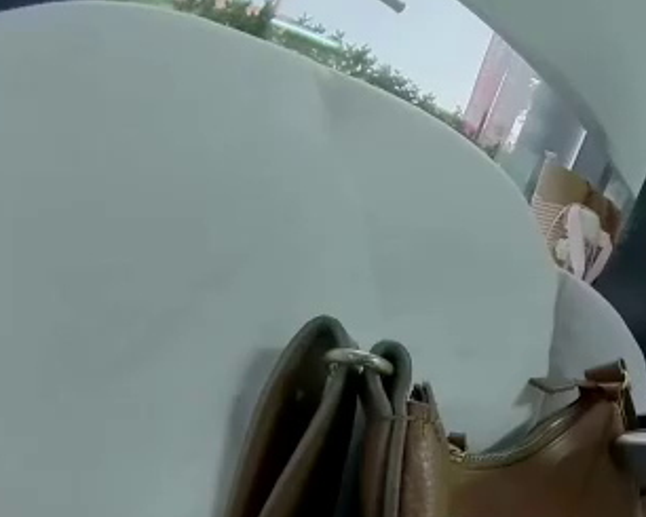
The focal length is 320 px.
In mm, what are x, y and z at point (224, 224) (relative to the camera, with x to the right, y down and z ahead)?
(-33, -12, 116)

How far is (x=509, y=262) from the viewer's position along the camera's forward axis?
20.0cm

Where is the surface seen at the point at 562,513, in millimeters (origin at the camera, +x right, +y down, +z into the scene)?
(126, 133, 100)

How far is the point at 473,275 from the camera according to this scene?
17.9cm

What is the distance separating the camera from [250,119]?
0.13m

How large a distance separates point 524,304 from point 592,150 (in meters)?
0.90

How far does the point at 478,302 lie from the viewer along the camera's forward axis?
0.580ft

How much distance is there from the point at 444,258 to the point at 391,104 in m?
0.10

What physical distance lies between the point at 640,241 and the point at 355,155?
0.59 m

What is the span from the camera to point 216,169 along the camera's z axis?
0.380 feet

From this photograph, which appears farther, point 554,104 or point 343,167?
point 554,104

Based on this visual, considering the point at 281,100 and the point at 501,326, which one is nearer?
the point at 281,100

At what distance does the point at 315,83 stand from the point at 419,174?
0.229 ft

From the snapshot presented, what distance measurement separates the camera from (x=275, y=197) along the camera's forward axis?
125mm

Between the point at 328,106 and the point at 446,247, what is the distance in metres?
0.09

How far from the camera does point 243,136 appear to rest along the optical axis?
125 mm

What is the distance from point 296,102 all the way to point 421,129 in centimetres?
8.3

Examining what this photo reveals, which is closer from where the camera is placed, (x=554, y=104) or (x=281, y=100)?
(x=281, y=100)

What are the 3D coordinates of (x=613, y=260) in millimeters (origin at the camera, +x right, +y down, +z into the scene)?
(522, -36, 448)

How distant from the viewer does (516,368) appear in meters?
0.18

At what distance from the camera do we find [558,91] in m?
0.58
